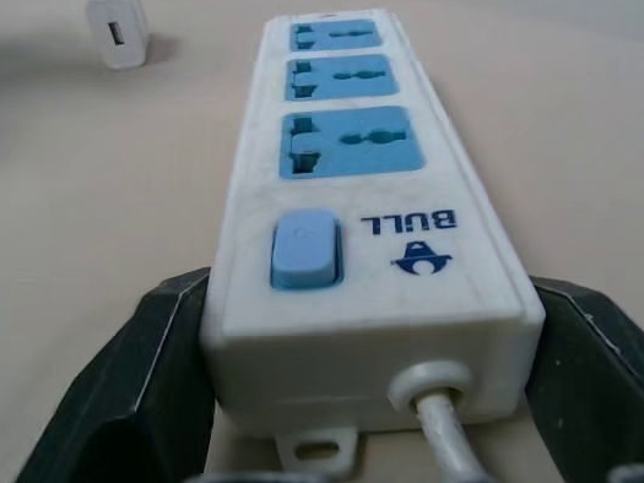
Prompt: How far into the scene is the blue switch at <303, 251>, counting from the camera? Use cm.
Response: 8.2

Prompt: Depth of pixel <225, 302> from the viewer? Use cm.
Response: 7.8

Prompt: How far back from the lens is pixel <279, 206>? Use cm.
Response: 9.7

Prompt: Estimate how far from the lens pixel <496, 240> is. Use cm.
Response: 8.4

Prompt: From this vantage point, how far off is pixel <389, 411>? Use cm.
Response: 8.7

